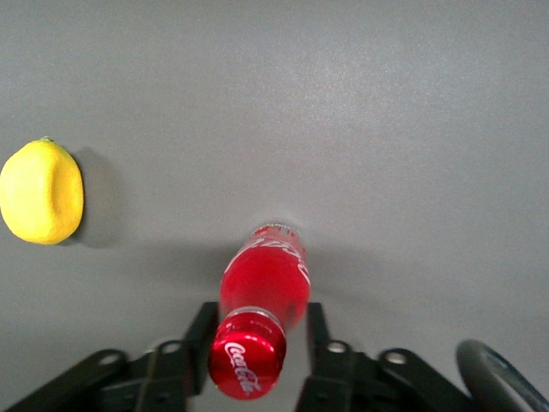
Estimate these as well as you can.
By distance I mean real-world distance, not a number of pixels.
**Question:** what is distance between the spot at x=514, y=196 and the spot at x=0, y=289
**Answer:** Roughly 47.0 centimeters

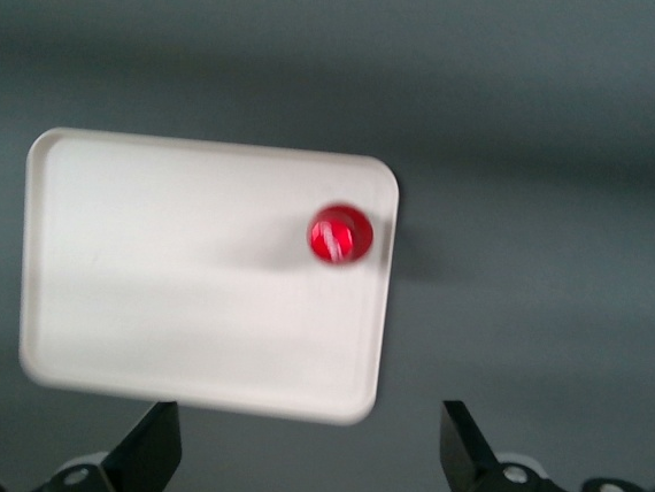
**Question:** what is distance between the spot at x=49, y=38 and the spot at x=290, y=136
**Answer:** Roughly 25.9 centimeters

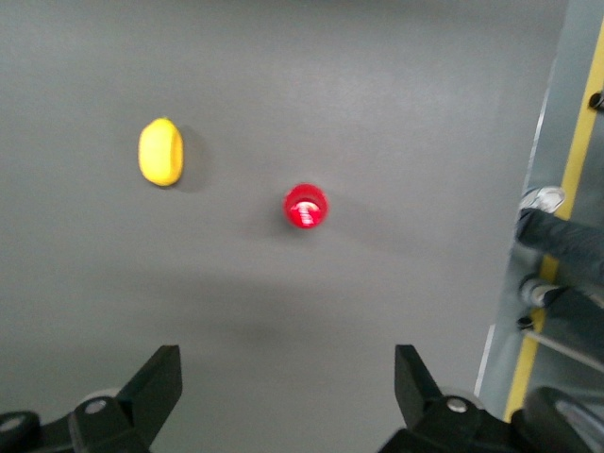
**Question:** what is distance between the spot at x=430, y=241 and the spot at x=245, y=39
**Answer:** Roughly 37.6 centimeters

